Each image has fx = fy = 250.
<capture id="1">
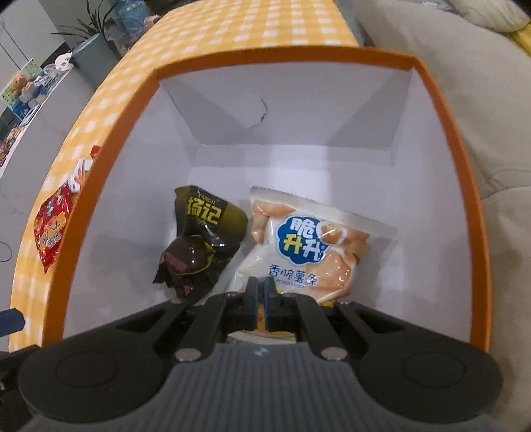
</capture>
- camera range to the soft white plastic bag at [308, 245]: 155 mm
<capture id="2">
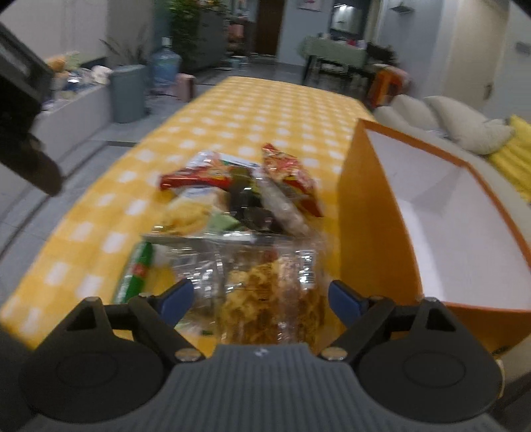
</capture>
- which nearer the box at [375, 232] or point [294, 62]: the box at [375, 232]
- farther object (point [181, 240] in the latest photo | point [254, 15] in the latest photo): point [254, 15] in the latest photo
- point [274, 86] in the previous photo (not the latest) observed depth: 168 mm
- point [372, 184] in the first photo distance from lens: 203 mm
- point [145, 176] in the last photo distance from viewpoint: 333 mm
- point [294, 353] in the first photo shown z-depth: 56 mm
